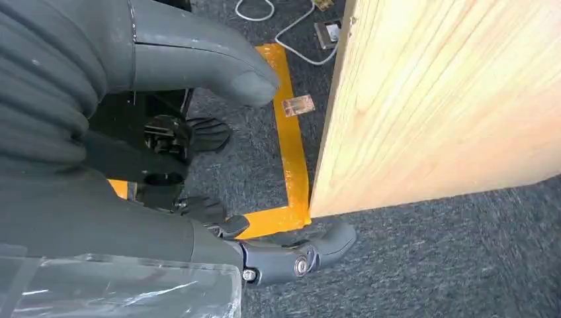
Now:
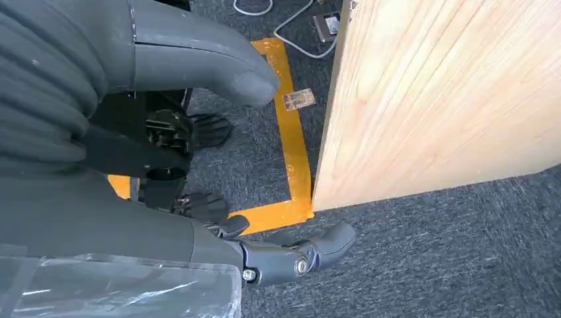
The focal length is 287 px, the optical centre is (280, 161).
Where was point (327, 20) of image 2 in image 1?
[328, 27]
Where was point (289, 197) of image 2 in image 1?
[286, 203]
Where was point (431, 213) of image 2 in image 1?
[428, 222]
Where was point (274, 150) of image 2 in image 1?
[272, 156]
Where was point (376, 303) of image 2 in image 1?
[372, 311]
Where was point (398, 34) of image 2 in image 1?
[397, 48]
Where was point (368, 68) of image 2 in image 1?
[367, 80]
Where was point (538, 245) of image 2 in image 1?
[534, 256]
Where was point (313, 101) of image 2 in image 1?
[312, 108]
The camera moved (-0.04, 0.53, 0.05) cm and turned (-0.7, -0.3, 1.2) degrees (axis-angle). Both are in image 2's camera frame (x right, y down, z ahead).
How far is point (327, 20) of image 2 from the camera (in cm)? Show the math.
Same point in image 1: (328, 27)
Lens distortion: small
Without the rotation = (328, 27) rotated by (0.7, 0.3, -1.2) degrees = (327, 22)
Disparity in y = 22 - 20 = 2 px, too small to triangulate
Estimated depth ~ 98.6 cm
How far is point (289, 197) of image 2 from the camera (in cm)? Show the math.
Same point in image 1: (286, 203)
Lens distortion: small
Without the rotation = (286, 203) rotated by (0.7, 0.3, -1.2) degrees = (288, 199)
Disparity in y = 199 - 197 = 2 px, too small to triangulate
Estimated depth ~ 78.1 cm
